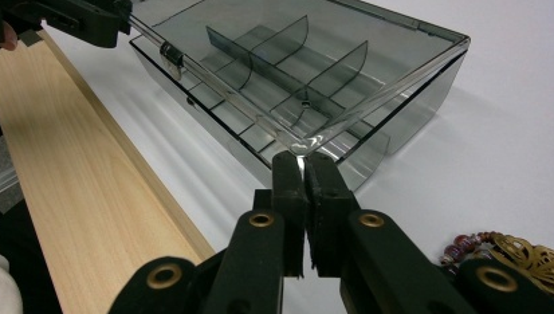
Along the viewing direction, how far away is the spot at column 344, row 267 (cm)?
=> I'd say 7.3 centimetres.
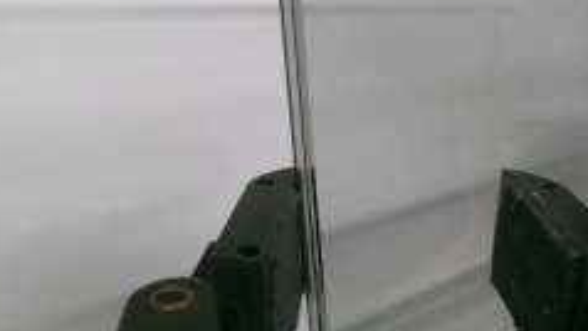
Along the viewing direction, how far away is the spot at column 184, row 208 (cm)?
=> I'd say 16.7 centimetres.
